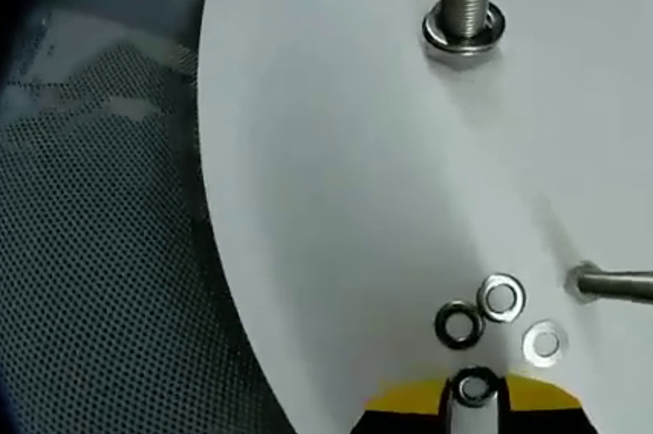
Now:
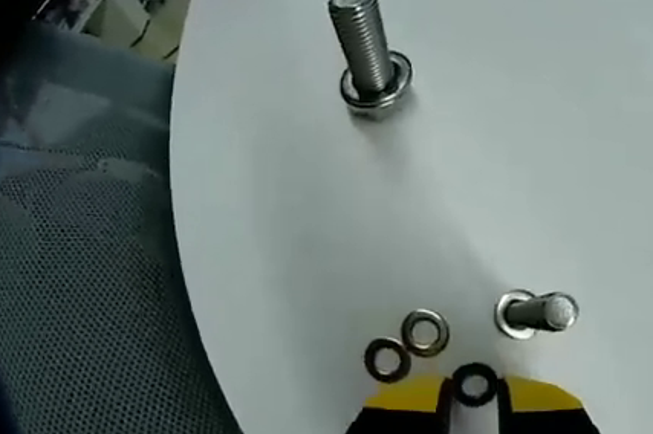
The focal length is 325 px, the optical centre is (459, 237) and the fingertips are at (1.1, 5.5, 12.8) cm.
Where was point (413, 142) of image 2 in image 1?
[497, 98]
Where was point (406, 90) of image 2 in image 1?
[495, 43]
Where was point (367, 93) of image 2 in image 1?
[454, 38]
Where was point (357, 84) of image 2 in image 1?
[444, 27]
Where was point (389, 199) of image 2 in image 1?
[468, 154]
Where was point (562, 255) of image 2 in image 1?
[617, 236]
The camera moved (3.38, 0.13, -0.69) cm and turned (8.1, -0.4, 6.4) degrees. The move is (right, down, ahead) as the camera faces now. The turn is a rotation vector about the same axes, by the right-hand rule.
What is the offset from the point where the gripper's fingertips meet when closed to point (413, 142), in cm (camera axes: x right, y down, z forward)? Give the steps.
Match in image 1: (497, 98)
Lens distortion: small
Without the rotation = (497, 98) rotated by (-8.1, 0.4, -6.4) degrees = (485, 146)
Shift in x = 485 - 413 = 72 px
Pixels from centre = 485 - 459 = 26 px
Depth = (focal length * move right - pixels from centre * move ahead) / shift = (325 * 3.38 - 26 * (-0.69)) / 72 = (1098.5 - (-17.94)) / 72 = 1116.44 / 72 = 15.5 cm
Right of the camera ≈ -2.3 cm
Down from the camera ≈ -4.7 cm
Offset = (right, down, depth) - fingertips = (-2.3, -4.7, 15.5) - (1.1, 5.5, 12.8) = (-3.4, -10.2, 2.7) cm
Between the fingers? no
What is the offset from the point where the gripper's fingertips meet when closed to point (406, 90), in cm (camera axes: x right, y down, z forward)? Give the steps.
Match in image 1: (495, 43)
Lens distortion: too large to triangulate
Depth ≈ 14.5 cm
Right of the camera ≈ -2.6 cm
Down from the camera ≈ -7.2 cm
Offset = (right, down, depth) - fingertips = (-2.6, -7.2, 14.5) - (1.1, 5.5, 12.8) = (-3.7, -12.7, 1.7) cm
Between the fingers? no
